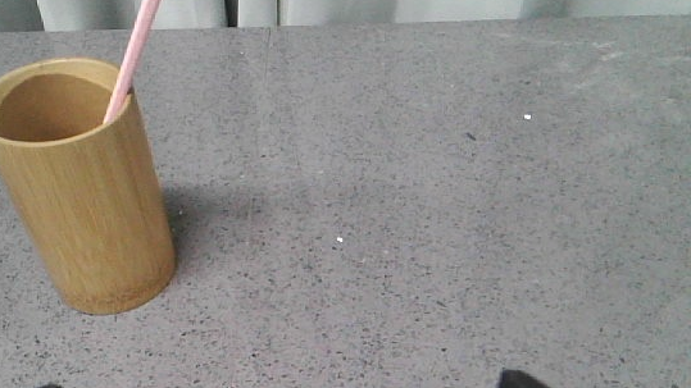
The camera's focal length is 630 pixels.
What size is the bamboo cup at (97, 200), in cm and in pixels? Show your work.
Physical span ~ 14.6 cm
Edge pixels: (33, 64), (145, 300)
Span in pixels = sqrt((145 - 33)**2 + (300 - 64)**2) = 261 px
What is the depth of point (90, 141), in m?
0.297
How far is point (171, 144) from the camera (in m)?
0.506
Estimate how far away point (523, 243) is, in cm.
41.1
